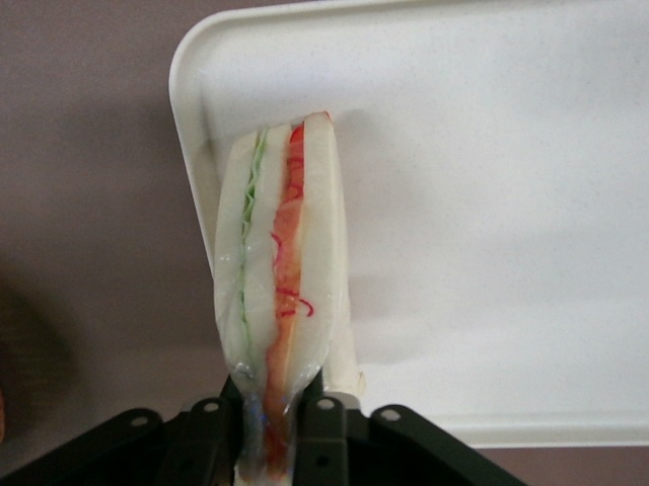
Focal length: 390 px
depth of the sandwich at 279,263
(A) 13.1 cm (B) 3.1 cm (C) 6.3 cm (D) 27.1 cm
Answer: A
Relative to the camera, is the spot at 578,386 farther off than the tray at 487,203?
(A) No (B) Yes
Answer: B
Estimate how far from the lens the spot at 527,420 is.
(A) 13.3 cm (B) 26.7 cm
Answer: B
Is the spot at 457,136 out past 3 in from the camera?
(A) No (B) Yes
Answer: B
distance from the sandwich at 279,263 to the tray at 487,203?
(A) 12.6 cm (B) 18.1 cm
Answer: A
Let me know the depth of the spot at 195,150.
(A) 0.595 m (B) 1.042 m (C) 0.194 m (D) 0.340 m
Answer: C
